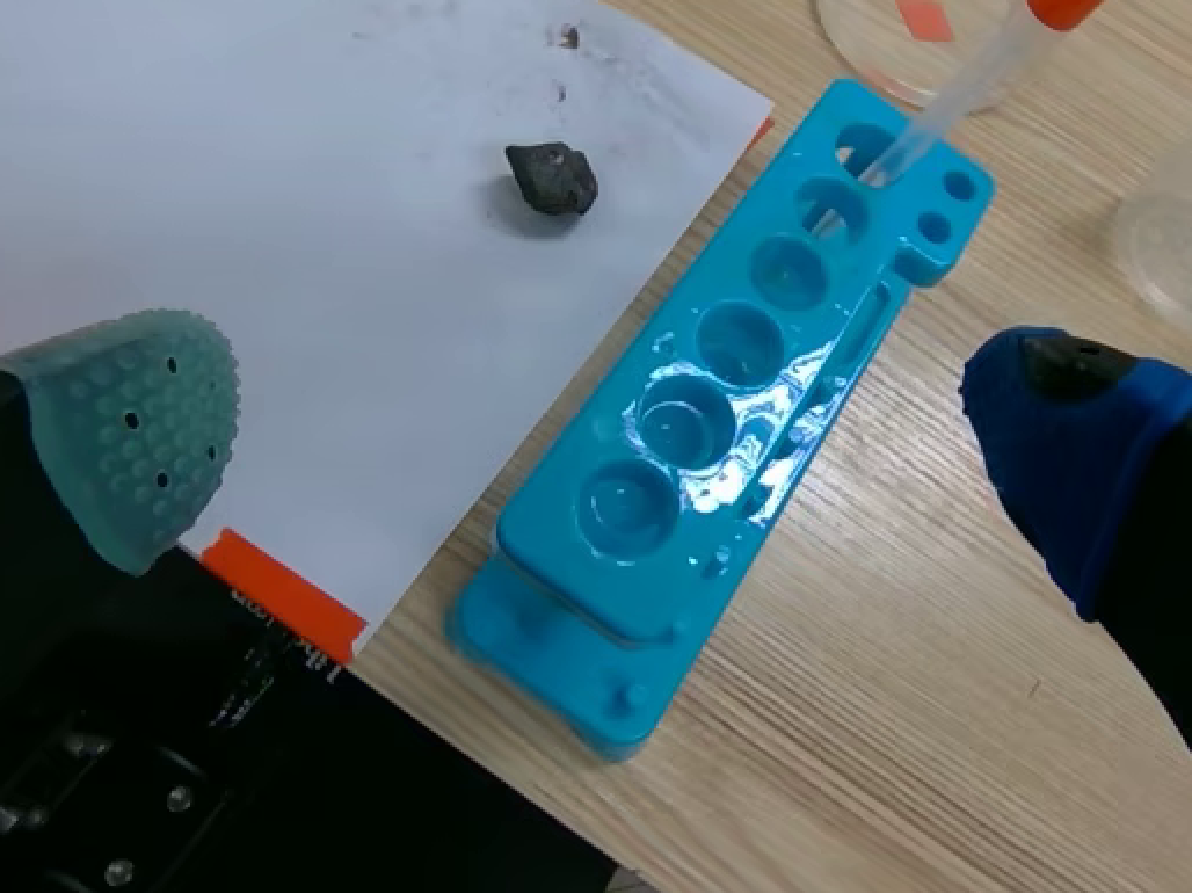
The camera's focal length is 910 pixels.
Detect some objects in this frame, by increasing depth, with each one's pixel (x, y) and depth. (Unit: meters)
blue plastic tube rack: [624, 548], 0.171 m
black rock: [553, 179], 0.267 m

